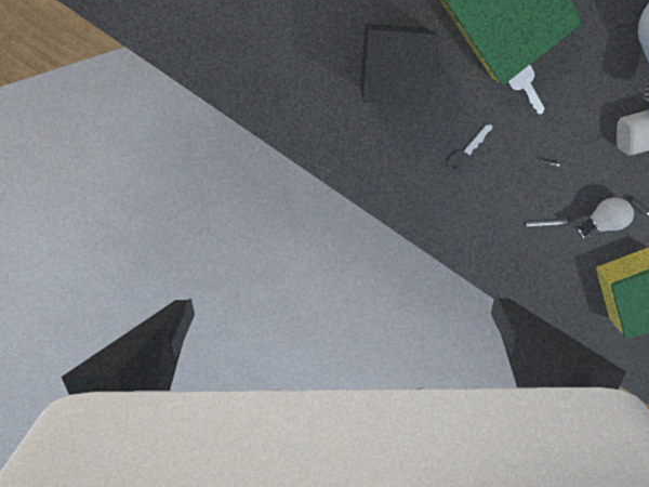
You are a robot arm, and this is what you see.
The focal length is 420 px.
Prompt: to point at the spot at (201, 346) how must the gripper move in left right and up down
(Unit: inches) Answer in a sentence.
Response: To point right at the spot at (201, 346), I need to shift 6.9 in to the left and 11.4 in down.

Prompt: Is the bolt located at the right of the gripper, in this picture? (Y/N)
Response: Y.

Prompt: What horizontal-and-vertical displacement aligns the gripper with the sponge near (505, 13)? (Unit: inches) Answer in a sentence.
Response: Lining the jaws up with the sponge near (505, 13) requires a translation of 5.1 in to the right and 3.4 in up.

